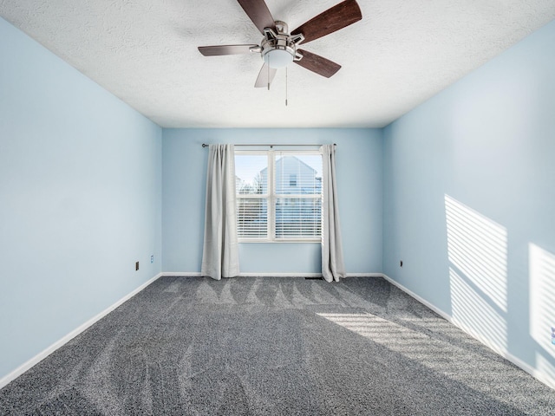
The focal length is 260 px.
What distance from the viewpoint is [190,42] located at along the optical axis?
1.91m

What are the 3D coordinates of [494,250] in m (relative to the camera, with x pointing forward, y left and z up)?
(2.08, -1.76, -0.34)

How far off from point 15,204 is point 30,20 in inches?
48.4

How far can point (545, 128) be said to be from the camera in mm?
1717

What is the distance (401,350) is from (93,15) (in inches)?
129

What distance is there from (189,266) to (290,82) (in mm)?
3080

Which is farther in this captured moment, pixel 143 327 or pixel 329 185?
pixel 329 185

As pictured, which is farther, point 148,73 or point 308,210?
point 308,210

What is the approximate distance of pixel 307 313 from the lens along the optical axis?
9.21ft

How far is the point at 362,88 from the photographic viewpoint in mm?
2678

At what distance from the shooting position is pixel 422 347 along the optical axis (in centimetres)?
213

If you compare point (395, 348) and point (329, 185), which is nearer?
point (395, 348)

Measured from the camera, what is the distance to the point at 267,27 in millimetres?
1535

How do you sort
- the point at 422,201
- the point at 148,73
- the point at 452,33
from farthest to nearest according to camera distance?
the point at 422,201, the point at 148,73, the point at 452,33

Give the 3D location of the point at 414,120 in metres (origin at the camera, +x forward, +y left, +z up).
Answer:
(3.22, -1.71, 1.10)

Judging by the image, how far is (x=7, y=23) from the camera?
1.71m

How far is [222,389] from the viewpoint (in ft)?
5.44

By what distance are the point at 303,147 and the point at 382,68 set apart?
1925mm

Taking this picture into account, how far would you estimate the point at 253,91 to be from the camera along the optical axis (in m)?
2.73

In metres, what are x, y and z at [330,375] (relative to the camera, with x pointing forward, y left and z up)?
(1.79, -0.37, -1.17)

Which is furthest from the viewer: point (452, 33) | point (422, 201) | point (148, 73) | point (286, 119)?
point (286, 119)

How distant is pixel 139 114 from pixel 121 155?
716 millimetres

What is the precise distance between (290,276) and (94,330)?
253 centimetres
